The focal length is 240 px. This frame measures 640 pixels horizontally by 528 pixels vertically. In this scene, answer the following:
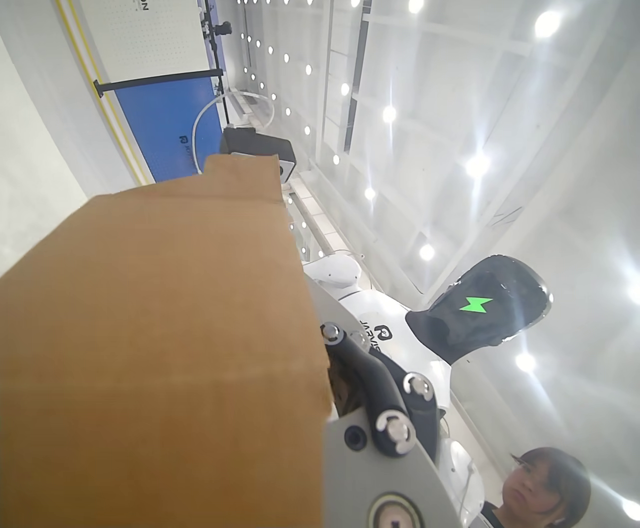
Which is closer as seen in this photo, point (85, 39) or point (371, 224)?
point (85, 39)

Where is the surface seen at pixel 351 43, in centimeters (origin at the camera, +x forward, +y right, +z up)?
(464.3, 93.8, 459.1)

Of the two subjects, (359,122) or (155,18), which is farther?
(359,122)

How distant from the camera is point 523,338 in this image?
3.64 m

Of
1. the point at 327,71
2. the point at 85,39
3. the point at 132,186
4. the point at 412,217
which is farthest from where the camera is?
the point at 327,71

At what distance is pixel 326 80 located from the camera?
212.07 inches

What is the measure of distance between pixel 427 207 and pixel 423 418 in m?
5.20

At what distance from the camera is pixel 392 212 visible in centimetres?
527.0

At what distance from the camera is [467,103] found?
11.618 feet

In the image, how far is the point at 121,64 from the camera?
195.6 cm

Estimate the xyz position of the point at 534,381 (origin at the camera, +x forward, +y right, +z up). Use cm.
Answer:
(357.7, 367.0, -181.1)

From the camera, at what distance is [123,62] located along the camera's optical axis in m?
1.95

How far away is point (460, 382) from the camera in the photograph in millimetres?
4514

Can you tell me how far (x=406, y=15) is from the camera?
3.67m

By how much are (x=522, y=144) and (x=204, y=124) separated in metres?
4.36

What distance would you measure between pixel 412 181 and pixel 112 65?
185.30 inches

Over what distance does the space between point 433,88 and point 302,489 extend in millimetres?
5337

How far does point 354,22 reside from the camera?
4.42 metres

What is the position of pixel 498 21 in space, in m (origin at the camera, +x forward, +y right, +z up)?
(2.866, 2.650, 3.398)

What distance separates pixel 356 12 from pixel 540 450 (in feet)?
21.77

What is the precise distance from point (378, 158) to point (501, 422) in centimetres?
556.1

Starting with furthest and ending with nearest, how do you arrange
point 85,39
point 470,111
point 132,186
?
point 470,111 → point 132,186 → point 85,39

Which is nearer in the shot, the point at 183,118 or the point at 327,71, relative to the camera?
the point at 183,118
